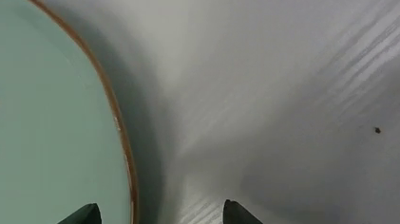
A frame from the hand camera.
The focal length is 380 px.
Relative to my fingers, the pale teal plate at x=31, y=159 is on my left.
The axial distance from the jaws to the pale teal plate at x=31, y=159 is 2.5 inches.
